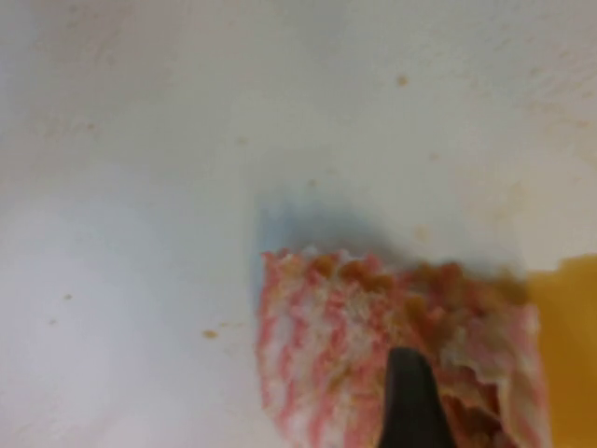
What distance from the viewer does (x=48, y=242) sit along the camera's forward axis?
0.809 feet

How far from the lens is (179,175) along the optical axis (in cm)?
22.4

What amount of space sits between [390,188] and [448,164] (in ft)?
0.07

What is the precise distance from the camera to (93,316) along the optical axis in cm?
24.5

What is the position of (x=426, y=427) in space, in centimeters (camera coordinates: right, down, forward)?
(2.0, 2.9, 8.3)

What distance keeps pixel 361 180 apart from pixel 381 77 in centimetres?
3.8

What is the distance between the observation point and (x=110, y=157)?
0.759 feet

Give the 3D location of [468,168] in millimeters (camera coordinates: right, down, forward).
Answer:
(64, -23, 205)

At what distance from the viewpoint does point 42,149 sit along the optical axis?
0.792ft

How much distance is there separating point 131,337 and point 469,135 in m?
0.16

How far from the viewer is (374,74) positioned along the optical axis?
0.21 meters

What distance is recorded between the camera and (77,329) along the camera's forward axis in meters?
0.25

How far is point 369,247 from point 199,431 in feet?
0.36

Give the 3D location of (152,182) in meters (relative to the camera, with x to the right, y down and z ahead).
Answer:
(-0.056, -0.019, 0.227)

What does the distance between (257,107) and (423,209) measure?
73 millimetres

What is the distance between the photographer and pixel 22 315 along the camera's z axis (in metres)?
0.26

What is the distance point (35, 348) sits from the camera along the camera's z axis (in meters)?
0.26

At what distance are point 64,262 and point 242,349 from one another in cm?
8.7
